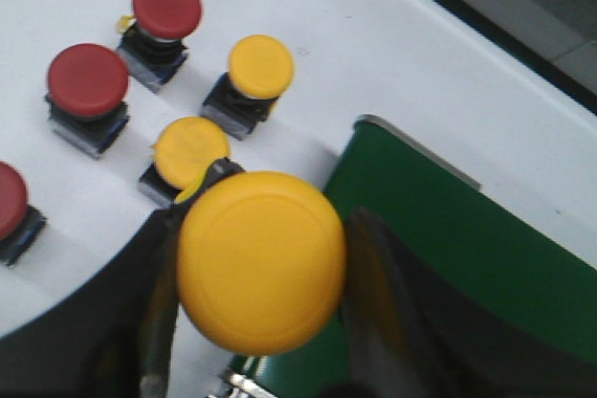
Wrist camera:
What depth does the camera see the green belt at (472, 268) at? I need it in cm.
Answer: 28 centimetres
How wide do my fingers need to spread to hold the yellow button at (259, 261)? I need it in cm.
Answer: 4 centimetres
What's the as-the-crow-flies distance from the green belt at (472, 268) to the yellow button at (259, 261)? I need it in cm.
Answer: 21 centimetres
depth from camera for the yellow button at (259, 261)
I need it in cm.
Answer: 11 centimetres
